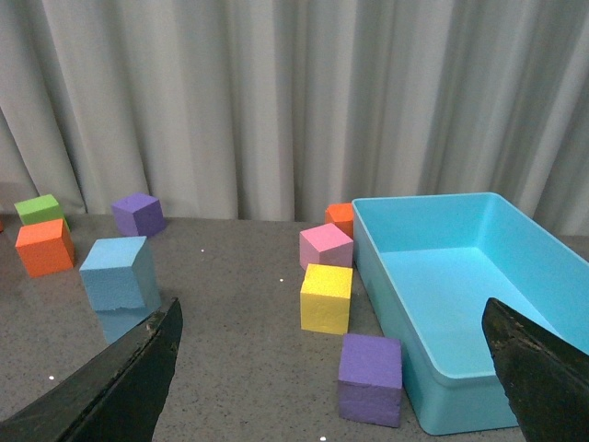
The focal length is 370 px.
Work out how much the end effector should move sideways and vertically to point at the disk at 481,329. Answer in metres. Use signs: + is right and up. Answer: disk not found
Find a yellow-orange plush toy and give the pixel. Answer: not in view
